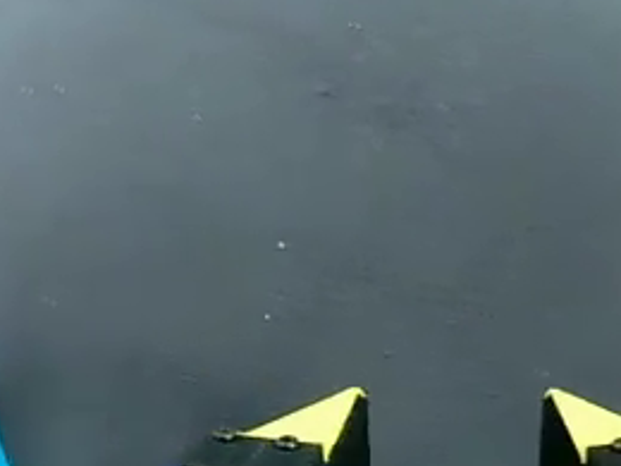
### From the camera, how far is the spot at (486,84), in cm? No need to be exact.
17

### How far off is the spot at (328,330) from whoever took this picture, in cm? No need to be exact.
16

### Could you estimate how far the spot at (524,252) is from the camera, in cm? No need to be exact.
15

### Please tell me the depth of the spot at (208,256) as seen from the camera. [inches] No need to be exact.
7

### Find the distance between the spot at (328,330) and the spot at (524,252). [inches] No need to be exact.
3

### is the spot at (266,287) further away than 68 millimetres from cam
Yes.

